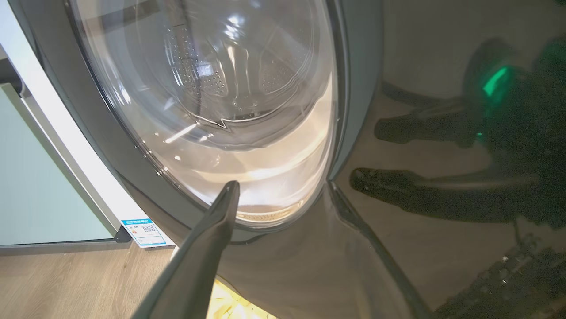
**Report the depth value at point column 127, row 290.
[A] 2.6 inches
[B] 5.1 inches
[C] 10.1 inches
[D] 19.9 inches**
D

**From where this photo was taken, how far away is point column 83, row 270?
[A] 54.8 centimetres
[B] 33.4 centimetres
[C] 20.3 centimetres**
A

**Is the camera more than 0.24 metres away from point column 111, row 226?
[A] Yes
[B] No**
A

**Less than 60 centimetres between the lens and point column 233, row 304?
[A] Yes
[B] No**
A

